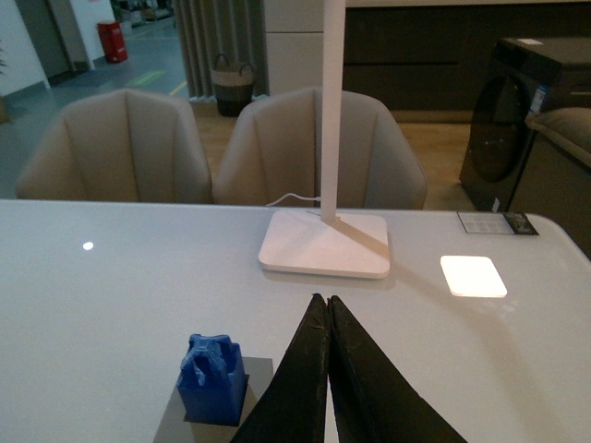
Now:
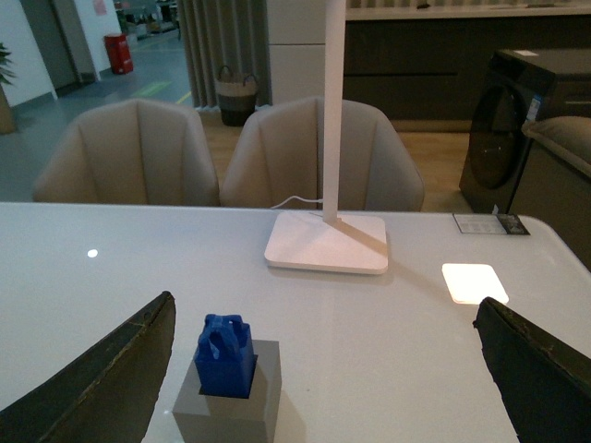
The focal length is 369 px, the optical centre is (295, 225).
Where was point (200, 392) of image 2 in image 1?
[185, 419]
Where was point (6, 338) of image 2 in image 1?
out of view
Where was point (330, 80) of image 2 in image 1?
[328, 71]
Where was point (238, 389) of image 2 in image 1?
[227, 416]
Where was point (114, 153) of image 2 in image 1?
[103, 147]
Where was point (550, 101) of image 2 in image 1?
[555, 92]
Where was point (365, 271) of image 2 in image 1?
[365, 275]
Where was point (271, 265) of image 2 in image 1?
[265, 268]
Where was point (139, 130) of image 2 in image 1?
[129, 123]
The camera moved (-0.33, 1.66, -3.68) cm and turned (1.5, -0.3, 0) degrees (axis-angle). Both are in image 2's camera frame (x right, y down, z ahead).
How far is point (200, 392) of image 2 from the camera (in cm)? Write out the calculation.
Same point in image 1: (185, 419)
Lens distortion: small
Corrected for the turn = (185, 419) rotated by (-1.5, 0.3, 0) degrees = (186, 431)
Disparity in y = 431 - 392 = 39 px
Pixels from centre = 431 - 225 = 206 px
Depth = (focal length * move down - pixels from centre * move ahead) / disparity = (369 * 1.66 - 206 * (-3.68)) / 39 = (612.54 - (-758.08)) / 39 = 1370.62 / 39 = 35.1 cm
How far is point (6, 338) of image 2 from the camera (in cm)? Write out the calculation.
Same point in image 1: out of view, so can't triangulate
Estimated depth ~ 51.6 cm
